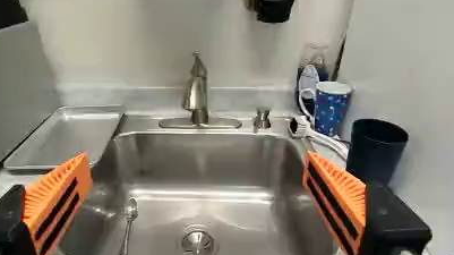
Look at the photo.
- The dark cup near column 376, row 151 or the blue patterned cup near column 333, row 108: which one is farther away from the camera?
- the blue patterned cup
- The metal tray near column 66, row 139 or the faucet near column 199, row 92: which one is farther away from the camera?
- the metal tray
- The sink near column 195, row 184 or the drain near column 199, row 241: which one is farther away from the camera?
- the sink
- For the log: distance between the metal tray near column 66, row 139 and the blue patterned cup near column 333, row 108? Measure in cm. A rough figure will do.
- approx. 76 cm
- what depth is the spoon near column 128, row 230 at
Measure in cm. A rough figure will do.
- approx. 74 cm
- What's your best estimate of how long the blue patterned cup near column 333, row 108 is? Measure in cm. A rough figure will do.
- approx. 15 cm
